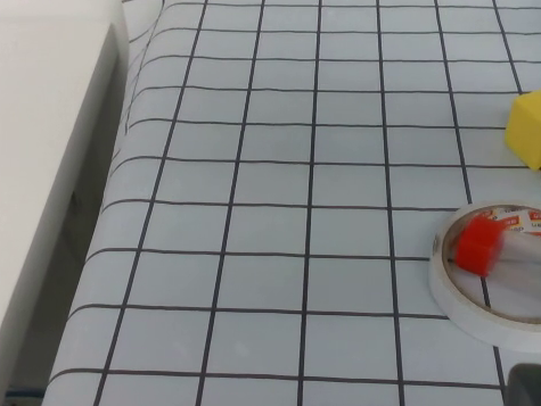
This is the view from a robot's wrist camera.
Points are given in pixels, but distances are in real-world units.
The distance from point x=535, y=241 to point x=294, y=299 is 13.9 cm.
Taking point x=191, y=215 as the reference, point x=155, y=58 is farther away by 14.2 cm.
The camera's distance to point x=294, y=299 comes out to 38.6 cm.
From the lens, point x=245, y=221 is about 43.4 cm away.
Of point x=436, y=5 and point x=535, y=241, the one farther from the camera is point x=436, y=5.
The photo places point x=11, y=91 at a depth of 63.6 cm.
